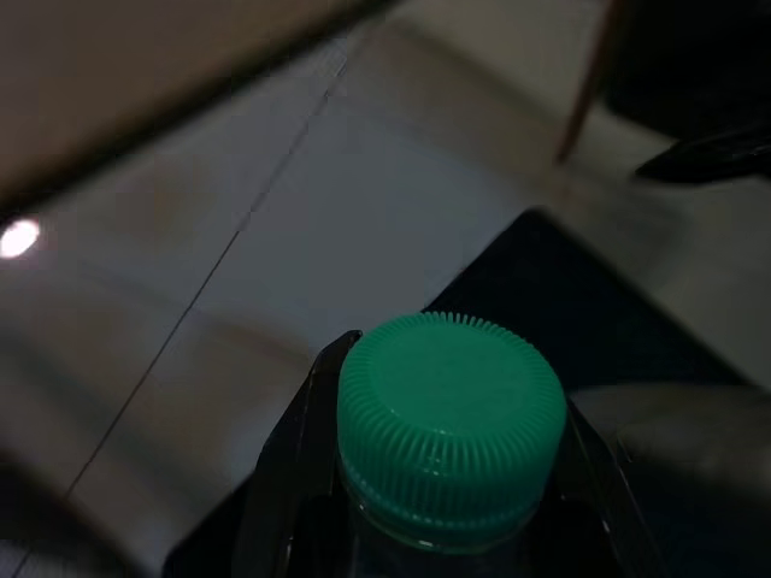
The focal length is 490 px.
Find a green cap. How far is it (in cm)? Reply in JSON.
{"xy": [451, 403], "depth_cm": 6.4}
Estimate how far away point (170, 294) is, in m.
0.853
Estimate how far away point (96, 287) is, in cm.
84.3
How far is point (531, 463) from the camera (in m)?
0.062
